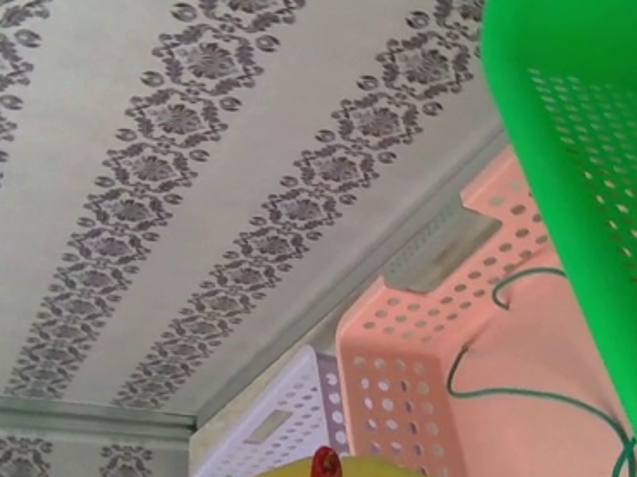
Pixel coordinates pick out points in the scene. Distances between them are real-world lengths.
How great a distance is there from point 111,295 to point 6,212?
6.05 inches

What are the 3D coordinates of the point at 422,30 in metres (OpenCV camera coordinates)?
(0.067, -0.135, 0.435)

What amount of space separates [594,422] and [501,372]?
77mm

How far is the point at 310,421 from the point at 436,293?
20.2 centimetres

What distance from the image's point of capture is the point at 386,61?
1.488 ft

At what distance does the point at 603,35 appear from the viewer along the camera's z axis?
1.178ft

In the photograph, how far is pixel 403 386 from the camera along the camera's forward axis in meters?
0.46

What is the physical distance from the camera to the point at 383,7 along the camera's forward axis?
1.370ft

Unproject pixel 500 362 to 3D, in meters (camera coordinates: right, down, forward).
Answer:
(0.117, 0.079, 0.431)

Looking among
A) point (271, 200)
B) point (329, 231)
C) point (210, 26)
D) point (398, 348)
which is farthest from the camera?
point (329, 231)

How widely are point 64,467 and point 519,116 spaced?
793 millimetres

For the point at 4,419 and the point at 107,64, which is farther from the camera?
the point at 4,419

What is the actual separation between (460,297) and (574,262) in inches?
6.55

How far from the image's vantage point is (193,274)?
664 mm

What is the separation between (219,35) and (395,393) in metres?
0.26

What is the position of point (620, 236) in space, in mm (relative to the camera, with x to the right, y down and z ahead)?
(126, -1, 278)

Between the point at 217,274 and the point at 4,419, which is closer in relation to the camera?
the point at 217,274

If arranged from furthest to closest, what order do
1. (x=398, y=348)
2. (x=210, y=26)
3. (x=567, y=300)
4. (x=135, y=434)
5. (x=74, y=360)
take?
(x=135, y=434) → (x=74, y=360) → (x=398, y=348) → (x=210, y=26) → (x=567, y=300)

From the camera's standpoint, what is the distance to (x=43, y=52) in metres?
0.43

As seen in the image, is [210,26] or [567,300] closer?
[567,300]

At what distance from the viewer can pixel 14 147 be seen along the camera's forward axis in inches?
19.63

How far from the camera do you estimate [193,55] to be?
44.1cm

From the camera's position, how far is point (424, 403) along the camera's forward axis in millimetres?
456
